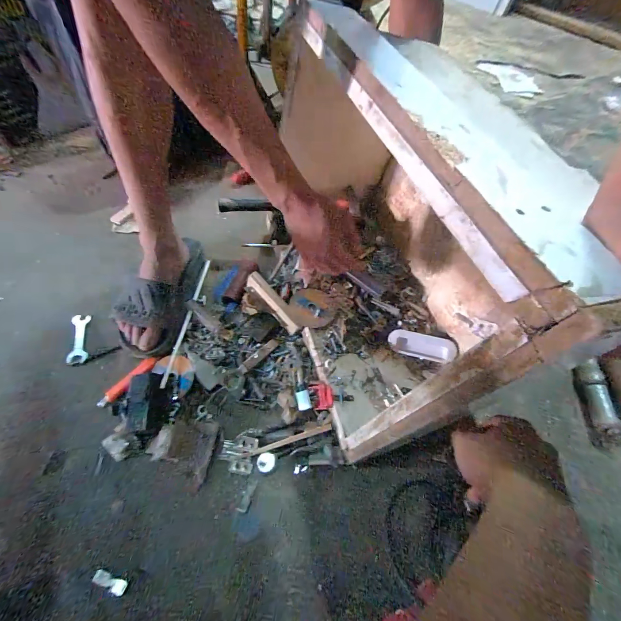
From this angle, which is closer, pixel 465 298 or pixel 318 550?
pixel 318 550

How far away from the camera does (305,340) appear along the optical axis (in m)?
0.551

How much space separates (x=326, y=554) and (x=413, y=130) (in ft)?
1.636

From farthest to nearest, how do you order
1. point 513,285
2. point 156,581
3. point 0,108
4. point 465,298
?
point 0,108 → point 465,298 → point 156,581 → point 513,285

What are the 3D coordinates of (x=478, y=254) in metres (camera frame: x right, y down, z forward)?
(0.113, -0.037, 0.209)

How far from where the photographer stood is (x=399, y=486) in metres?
0.443

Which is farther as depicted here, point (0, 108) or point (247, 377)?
point (0, 108)

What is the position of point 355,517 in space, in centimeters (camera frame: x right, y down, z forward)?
(6.3, 28.8, 43.4)

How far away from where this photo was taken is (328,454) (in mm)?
460

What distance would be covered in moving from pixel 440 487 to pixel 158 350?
1.584 feet

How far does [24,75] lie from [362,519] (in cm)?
119.6

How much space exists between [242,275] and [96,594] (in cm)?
49.6

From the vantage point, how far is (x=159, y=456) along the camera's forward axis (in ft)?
1.479

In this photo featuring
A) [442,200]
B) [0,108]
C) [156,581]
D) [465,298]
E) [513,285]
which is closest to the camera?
[513,285]

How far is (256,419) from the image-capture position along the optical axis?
0.490 meters

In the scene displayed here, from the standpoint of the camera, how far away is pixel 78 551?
0.392m

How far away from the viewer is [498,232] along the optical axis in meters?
0.196

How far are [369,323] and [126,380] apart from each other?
0.415 metres

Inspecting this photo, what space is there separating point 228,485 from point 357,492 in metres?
0.185

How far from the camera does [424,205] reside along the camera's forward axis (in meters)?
0.563

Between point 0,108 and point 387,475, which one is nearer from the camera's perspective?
point 387,475

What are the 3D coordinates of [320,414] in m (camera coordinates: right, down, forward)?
(0.016, 0.163, 0.486)

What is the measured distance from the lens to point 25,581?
37.8 cm
